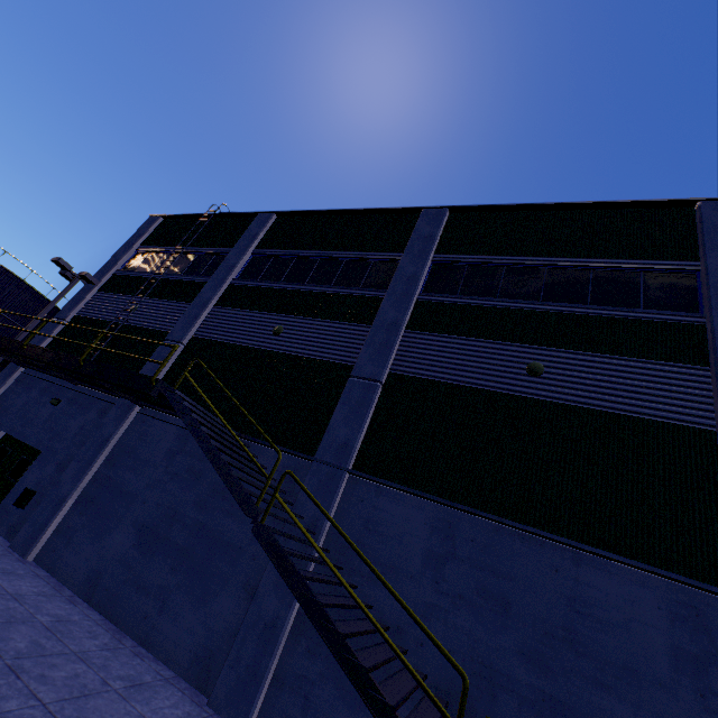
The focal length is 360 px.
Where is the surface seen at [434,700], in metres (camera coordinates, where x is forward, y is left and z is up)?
(4.19, -0.88, -3.98)

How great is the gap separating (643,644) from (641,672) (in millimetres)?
386

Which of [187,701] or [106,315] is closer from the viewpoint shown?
[187,701]

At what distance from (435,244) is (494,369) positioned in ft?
17.4

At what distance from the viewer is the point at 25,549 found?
33.0ft

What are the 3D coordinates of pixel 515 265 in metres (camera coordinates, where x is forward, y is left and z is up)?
(11.02, -4.80, 2.87)

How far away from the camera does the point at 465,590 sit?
6.84 metres

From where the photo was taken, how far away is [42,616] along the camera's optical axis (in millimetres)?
7434

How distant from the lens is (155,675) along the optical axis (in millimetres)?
7070

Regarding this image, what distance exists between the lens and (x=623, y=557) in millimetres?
6449

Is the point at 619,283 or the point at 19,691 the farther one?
the point at 619,283

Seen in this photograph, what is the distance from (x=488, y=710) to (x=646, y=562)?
368 cm

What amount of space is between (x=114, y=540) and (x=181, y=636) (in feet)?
11.3

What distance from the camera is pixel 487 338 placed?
385 inches

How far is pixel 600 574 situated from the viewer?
640 cm

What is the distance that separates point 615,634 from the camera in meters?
5.94

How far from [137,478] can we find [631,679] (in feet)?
39.2

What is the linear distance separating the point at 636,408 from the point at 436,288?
611 centimetres

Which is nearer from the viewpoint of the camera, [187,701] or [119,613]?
[187,701]

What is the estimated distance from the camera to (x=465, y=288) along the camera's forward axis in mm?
11156

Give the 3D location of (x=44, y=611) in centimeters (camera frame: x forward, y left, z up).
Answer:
(764, 670, -538)

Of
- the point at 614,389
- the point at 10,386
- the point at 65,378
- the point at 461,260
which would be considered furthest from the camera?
the point at 10,386

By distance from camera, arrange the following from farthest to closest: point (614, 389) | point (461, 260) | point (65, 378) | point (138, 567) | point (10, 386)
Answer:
point (10, 386), point (65, 378), point (461, 260), point (138, 567), point (614, 389)
